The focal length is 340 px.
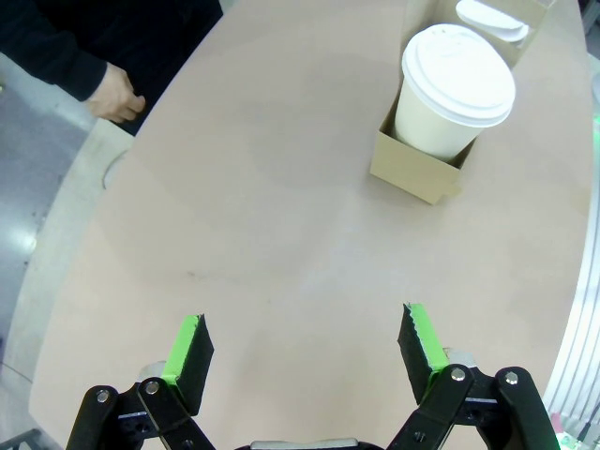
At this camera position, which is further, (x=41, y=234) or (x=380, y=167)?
(x=41, y=234)

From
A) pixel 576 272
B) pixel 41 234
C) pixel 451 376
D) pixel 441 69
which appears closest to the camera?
pixel 451 376

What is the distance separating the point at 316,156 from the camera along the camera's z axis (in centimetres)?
39.4

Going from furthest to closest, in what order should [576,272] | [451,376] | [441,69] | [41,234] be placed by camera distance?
[41,234] > [576,272] > [441,69] > [451,376]

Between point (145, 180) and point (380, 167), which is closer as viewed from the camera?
point (380, 167)

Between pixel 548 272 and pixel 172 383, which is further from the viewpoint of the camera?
pixel 548 272

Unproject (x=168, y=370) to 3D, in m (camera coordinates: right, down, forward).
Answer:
(-0.044, 0.047, 0.102)

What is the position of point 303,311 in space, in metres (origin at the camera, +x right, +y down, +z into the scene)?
(0.004, 0.085, 0.347)

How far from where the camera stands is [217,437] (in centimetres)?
31.5

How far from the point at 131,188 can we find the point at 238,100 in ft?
0.60

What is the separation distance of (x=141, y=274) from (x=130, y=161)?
0.16 m

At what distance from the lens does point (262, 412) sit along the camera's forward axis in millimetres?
320

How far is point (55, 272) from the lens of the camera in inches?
50.95

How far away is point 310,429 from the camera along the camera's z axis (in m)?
0.31

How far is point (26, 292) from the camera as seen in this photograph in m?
1.29

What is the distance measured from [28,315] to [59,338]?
138.1 centimetres

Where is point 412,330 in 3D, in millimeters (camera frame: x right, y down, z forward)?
(43, 38, 121)

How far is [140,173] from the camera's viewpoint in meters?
0.41

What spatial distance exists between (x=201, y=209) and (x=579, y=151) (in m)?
0.53

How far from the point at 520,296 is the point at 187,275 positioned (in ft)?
1.25

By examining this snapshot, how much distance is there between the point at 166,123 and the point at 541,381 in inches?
22.87

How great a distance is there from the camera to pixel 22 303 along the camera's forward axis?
127.6 cm

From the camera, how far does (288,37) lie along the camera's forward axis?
1.491 feet
